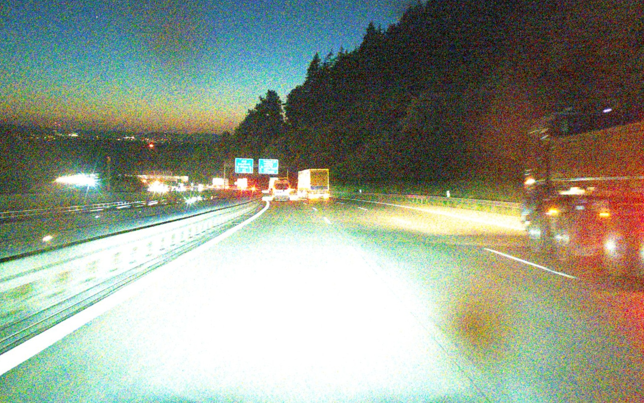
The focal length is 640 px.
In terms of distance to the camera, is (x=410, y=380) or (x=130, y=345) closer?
(x=410, y=380)

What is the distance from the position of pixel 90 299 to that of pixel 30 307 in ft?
3.59

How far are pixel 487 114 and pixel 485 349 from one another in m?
69.0

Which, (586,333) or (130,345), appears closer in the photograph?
(130,345)

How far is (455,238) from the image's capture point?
21.1m

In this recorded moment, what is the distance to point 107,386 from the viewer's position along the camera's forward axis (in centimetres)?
499

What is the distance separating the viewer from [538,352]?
6.39 metres

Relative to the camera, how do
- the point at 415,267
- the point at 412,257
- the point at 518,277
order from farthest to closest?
the point at 412,257
the point at 415,267
the point at 518,277

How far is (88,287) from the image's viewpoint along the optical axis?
9.65m

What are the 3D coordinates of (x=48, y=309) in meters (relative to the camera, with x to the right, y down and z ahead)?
(-3.47, 1.31, 8.11)

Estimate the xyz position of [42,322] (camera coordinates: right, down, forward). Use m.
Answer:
(-3.24, 1.34, 7.42)

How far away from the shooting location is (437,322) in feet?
25.3

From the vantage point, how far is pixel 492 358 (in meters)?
6.10

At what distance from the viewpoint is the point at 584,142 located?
13737mm

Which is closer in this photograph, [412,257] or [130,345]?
[130,345]

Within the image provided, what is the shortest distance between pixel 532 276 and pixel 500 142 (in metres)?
47.7

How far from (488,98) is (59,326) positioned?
69053mm

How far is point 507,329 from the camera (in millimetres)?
7403

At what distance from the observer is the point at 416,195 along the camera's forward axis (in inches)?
2643

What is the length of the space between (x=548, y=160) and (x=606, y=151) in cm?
349

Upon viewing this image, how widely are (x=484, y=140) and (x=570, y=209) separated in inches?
2188

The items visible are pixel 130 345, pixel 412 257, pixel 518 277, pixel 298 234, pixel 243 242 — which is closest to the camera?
pixel 130 345

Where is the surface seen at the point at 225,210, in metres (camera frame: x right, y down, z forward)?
(-3.96, 0.35, 26.39)
